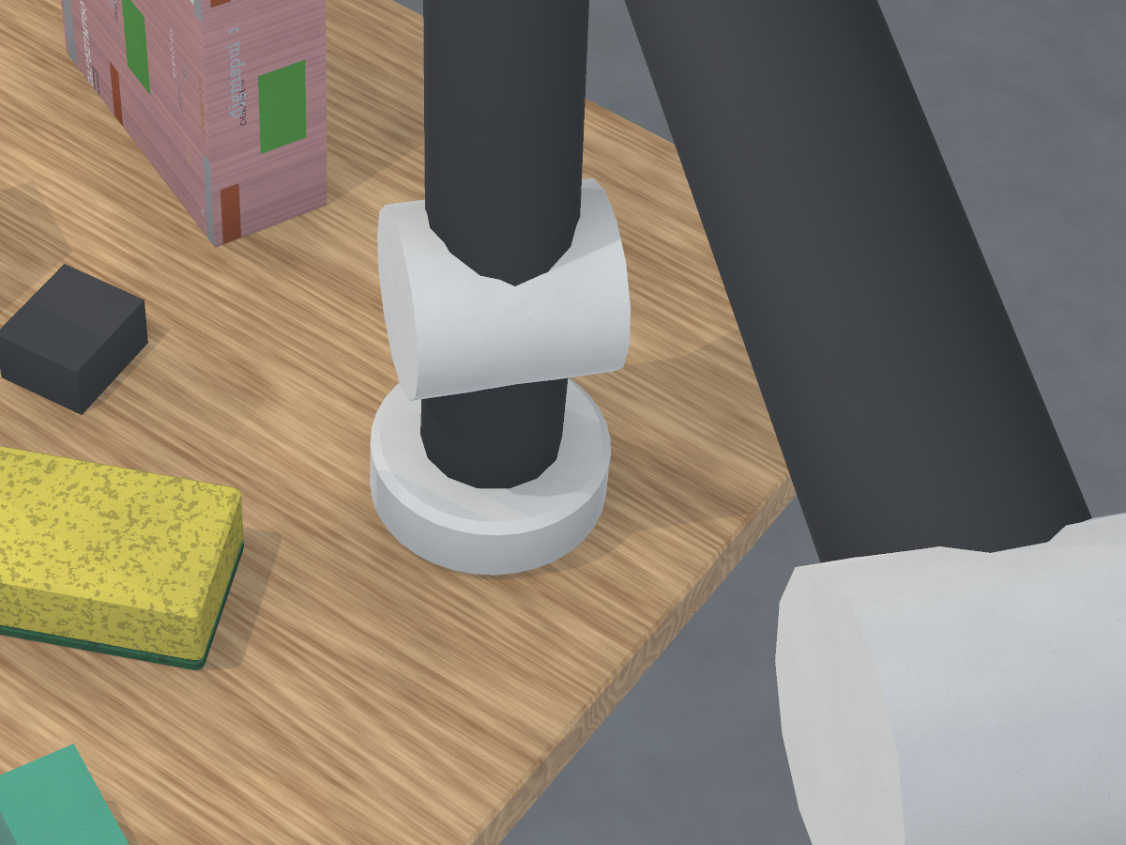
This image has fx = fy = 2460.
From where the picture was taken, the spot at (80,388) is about 1088 mm away.
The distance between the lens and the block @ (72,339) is 1091 mm.
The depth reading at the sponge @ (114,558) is 999 mm.
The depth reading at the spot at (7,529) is 1005 mm.
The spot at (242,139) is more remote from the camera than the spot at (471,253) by 187 mm.
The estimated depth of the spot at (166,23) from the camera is 1112 mm.
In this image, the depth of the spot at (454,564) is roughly 1048 mm.
